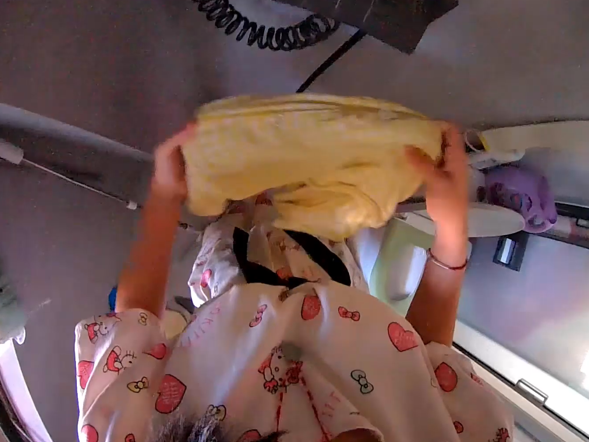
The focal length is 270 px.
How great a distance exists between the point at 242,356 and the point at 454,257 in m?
0.243

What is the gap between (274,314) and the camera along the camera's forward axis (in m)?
0.239

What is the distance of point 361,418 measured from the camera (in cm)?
15.0

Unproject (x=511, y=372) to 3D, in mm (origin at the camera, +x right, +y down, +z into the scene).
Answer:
(1224, 831, 975)

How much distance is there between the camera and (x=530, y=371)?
86.0cm

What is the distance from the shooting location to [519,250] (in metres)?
0.938

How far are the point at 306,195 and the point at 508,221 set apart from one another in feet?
2.607

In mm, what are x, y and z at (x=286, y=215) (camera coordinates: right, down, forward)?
(-14, -10, 465)

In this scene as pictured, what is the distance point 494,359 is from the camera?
45.17 inches

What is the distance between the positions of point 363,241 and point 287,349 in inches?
39.88

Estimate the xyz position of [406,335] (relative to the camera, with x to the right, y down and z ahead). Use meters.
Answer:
(0.105, 0.107, 0.223)

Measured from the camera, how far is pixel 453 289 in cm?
28.2

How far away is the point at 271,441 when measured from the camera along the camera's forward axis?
0.146 metres

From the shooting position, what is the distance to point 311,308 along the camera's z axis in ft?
0.897

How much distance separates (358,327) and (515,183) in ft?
2.836

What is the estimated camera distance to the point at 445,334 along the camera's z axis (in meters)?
0.300
